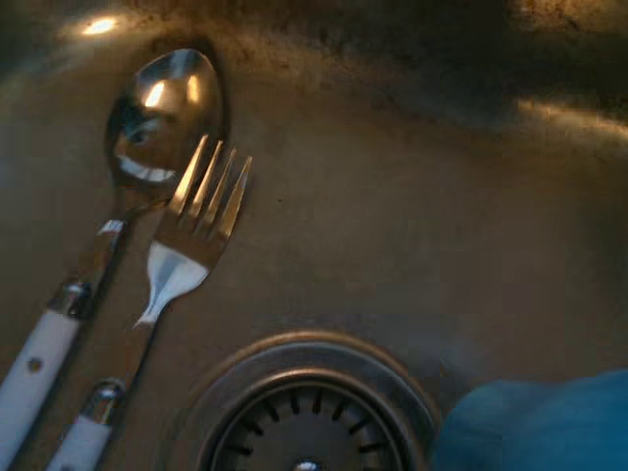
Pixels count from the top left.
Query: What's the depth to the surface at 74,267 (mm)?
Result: 236 millimeters
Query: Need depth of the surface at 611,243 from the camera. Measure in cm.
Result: 25 centimeters
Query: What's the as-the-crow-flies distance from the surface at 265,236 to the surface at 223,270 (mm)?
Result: 22 millimeters
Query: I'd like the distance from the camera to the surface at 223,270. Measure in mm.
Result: 241 millimeters
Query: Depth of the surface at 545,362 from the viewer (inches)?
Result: 9 inches
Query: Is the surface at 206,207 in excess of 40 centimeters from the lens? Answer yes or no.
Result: no
